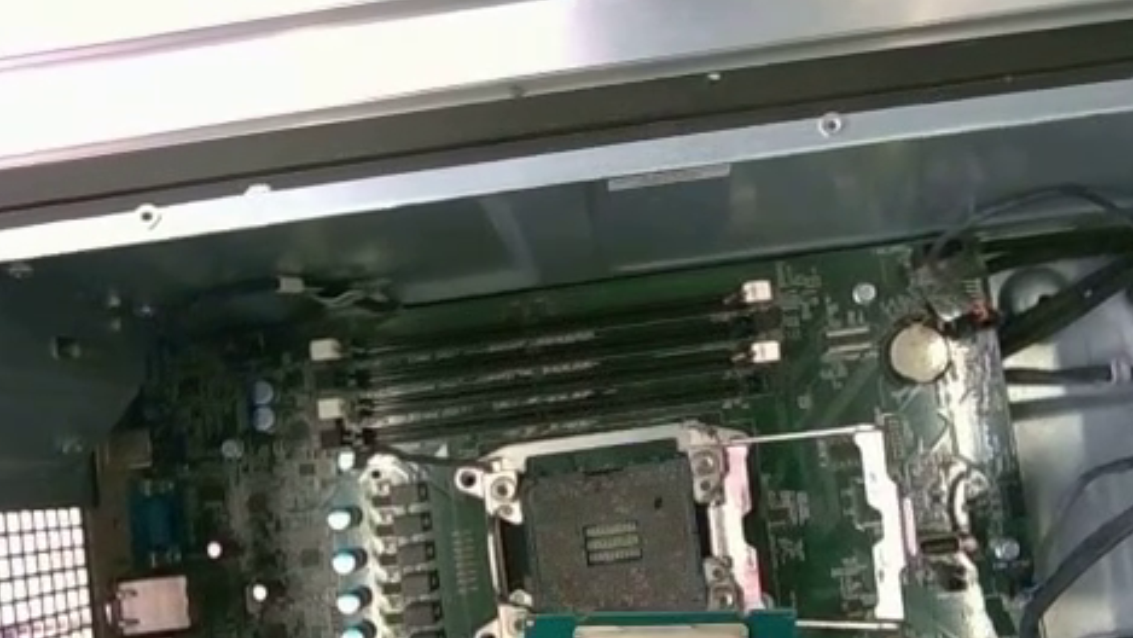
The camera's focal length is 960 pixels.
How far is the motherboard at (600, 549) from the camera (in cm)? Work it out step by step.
Real size ~ 30.4 cm
Edges: (130, 553), (1027, 546)
Size in pixels = sqrt((1027 - 130)**2 + (553 - 546)**2) = 897 px
Distance = focal length * real size / size in pixels = 960 * 30.4 / 897 = 32.5 cm
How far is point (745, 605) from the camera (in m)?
0.319
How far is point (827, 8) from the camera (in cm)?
36.5
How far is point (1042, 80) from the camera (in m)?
0.190
